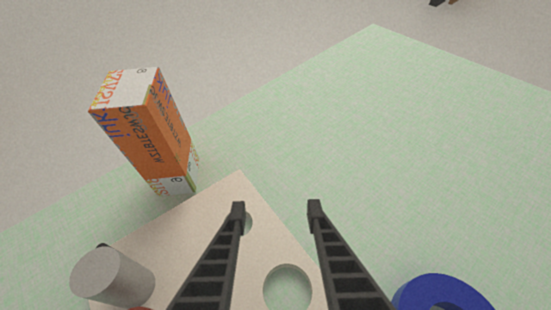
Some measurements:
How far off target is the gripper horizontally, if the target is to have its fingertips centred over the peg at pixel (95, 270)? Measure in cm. 11.2
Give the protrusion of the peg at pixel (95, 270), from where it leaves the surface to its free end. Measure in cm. 5.2
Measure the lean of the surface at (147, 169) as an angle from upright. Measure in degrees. 0
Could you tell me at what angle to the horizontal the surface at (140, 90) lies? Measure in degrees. 0
